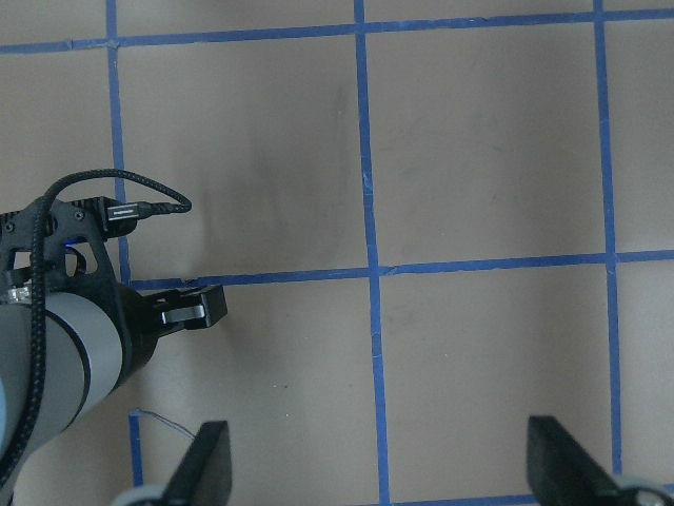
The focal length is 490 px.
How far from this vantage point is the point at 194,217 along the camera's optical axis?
48.3 cm

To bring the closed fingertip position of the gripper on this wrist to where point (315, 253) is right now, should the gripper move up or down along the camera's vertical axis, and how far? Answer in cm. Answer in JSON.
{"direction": "up", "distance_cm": 5.7}

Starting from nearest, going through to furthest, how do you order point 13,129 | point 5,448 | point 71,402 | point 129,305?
point 5,448
point 71,402
point 129,305
point 13,129

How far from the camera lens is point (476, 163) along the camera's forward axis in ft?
1.590

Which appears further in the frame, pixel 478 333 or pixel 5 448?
pixel 478 333

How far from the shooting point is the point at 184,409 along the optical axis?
0.489 meters

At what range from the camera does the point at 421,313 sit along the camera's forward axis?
1.604 feet

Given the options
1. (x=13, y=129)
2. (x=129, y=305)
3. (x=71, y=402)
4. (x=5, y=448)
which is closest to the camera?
(x=5, y=448)

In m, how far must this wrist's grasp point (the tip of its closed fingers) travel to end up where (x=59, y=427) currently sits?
0.190

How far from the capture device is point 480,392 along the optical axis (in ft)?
1.614

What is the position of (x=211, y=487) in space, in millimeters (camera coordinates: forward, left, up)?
(125, 33, -60)

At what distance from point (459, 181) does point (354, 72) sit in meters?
0.149

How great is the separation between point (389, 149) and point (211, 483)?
40.2 cm

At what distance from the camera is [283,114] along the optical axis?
0.481 m

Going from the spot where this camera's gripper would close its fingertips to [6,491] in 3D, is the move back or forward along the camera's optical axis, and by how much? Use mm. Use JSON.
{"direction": "forward", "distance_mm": 70}

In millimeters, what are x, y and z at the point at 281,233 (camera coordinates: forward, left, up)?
(485, 57, 19)

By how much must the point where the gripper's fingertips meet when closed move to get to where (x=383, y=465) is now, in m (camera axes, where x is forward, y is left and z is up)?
(0.333, -0.033, -0.156)

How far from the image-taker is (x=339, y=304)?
1.600 ft

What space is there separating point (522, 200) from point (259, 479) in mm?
383

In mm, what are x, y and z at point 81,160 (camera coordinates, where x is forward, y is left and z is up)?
(480, 253, 90)

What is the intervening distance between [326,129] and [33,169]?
0.955ft

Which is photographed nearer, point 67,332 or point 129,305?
point 67,332

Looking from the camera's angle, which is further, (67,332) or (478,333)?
(478,333)

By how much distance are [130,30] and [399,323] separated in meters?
0.390

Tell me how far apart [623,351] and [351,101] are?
0.370 m

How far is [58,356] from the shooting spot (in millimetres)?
252

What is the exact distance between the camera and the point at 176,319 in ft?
1.183
